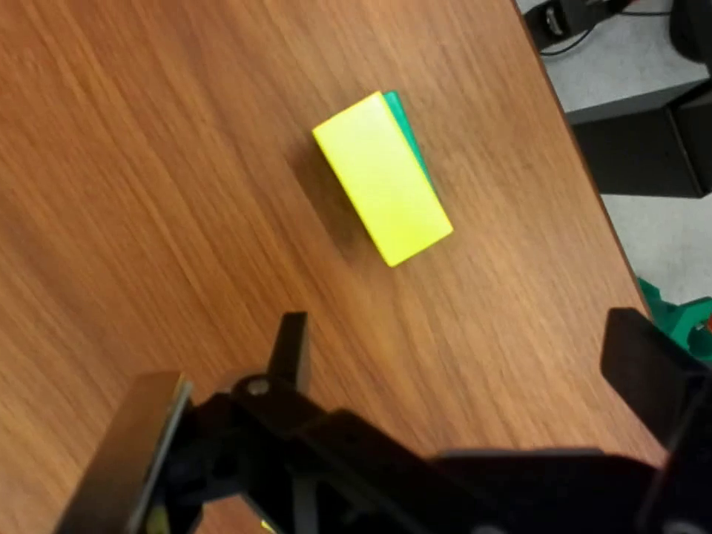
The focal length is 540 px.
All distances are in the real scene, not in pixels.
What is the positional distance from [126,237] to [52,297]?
0.136 feet

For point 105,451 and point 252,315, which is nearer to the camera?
point 105,451

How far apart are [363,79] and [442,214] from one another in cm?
7.7

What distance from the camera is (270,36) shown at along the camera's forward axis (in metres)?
0.233

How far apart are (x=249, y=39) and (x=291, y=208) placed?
73 mm

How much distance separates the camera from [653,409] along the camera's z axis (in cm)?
13.3

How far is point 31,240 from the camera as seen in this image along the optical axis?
23.7cm

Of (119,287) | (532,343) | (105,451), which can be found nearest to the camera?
(105,451)

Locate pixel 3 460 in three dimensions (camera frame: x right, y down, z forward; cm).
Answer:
(-15.9, 8.8, 25.0)

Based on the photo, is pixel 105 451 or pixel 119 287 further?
pixel 119 287

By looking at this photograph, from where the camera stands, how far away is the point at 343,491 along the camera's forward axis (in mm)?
83

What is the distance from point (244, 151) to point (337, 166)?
0.059m

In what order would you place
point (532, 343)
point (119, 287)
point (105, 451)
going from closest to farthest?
point (105, 451) < point (119, 287) < point (532, 343)

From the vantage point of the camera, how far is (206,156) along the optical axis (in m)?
0.238

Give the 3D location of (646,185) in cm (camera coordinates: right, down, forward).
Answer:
(25.9, -7.3, 48.0)

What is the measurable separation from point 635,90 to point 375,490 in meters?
1.200

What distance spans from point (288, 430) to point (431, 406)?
0.182 m

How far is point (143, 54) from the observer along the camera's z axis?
22.9cm

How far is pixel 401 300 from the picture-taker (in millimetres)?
256

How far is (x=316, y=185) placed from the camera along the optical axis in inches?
9.62

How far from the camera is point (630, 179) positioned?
0.497 metres

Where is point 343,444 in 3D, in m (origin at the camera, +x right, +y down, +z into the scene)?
(-0.002, 0.029, 0.089)
